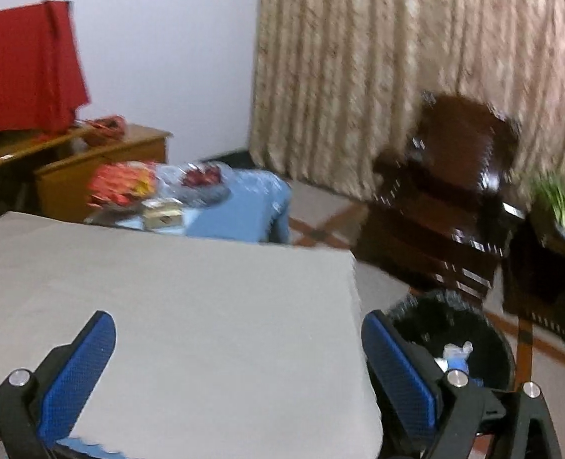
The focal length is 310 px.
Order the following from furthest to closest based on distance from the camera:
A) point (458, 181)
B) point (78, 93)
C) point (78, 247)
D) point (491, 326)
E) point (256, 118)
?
point (256, 118)
point (458, 181)
point (78, 93)
point (78, 247)
point (491, 326)

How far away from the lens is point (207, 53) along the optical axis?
214.6cm

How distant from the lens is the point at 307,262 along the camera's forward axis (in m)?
0.801

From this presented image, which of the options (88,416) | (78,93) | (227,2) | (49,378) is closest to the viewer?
(49,378)

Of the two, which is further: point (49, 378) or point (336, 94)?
point (336, 94)

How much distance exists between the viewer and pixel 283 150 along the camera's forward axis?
9.055 ft

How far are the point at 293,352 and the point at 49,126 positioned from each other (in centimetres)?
138.2

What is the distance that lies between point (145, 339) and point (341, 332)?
1.280 ft

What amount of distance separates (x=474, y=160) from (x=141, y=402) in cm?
206.2

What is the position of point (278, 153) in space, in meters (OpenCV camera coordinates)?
(-0.030, -0.703, 2.807)

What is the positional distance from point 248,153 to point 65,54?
2.091 meters

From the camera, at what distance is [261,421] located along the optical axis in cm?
41.5

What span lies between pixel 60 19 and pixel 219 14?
1.492 m

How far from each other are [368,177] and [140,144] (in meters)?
1.731

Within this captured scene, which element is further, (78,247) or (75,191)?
(75,191)

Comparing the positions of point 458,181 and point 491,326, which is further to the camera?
point 458,181

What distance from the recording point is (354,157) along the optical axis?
2428 mm

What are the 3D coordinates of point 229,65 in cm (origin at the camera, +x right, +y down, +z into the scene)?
(-42.2, -142.0, 237.4)

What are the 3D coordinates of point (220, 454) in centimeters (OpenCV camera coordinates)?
(-7.8, 32.7, 35.4)

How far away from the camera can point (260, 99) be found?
8.906 feet

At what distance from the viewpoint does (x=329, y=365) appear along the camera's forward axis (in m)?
0.524

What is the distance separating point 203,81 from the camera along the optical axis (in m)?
2.240

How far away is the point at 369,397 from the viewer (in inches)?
18.44
